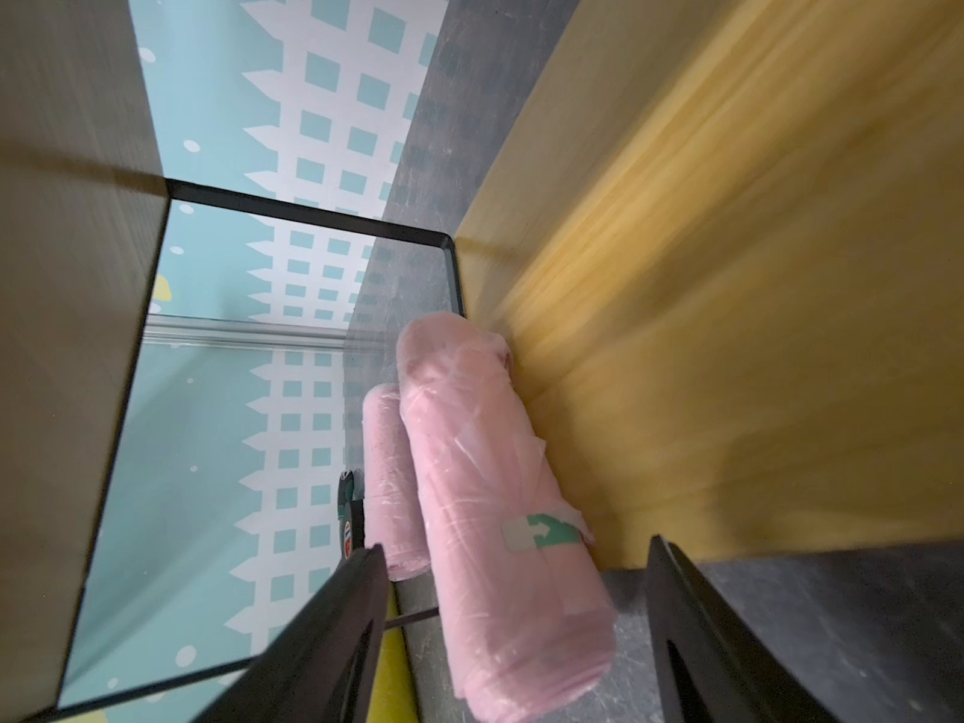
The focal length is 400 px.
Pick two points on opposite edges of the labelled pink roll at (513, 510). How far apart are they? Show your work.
Physical size ≈ 4.8 cm
Opposite edges: (426, 527), (564, 501)
Apparent size = √((564 - 426)² + (527 - 501)²) = 140 px
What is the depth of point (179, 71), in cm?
38.9
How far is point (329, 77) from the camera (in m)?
0.418
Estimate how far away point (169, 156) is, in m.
0.455
